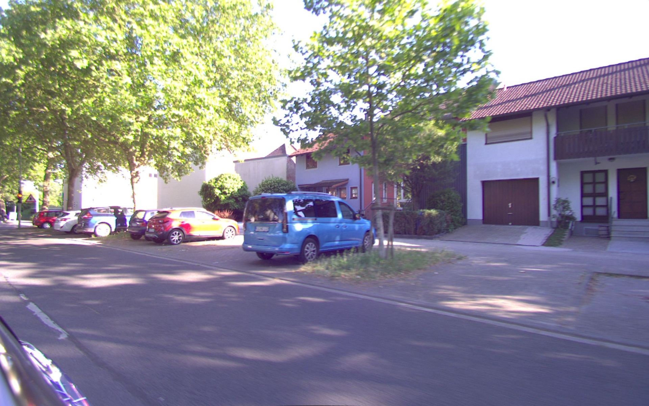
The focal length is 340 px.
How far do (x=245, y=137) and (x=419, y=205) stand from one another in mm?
9889

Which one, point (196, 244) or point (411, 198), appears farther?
point (411, 198)

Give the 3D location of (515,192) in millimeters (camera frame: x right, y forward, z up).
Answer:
(9211, 15870, 413)

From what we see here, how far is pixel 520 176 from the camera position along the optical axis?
15.4 m

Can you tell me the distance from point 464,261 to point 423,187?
33.8ft

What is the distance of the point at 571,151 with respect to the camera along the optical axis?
14.1 m

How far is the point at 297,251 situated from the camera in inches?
322

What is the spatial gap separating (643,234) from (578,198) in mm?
3104

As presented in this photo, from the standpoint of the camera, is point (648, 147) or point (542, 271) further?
point (648, 147)

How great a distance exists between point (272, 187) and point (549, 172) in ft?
62.6

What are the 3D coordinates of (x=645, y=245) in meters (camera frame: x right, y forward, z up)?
(10.66, 11.02, -1.40)

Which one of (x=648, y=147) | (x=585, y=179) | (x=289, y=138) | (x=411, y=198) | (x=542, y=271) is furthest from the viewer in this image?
(x=411, y=198)

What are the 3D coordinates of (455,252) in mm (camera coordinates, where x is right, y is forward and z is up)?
(3818, 9473, -1395)

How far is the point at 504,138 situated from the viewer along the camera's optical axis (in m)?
16.0

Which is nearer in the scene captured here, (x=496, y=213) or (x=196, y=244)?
(x=196, y=244)

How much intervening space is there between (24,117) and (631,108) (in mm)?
29778

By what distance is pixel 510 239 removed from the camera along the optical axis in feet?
43.4

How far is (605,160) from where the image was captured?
47.4ft

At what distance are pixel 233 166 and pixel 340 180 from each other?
1907cm

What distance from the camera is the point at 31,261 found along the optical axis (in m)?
10.4

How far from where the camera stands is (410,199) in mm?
19141

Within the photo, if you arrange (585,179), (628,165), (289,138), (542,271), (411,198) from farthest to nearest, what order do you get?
(411,198) → (585,179) → (628,165) → (289,138) → (542,271)

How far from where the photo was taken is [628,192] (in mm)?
14040
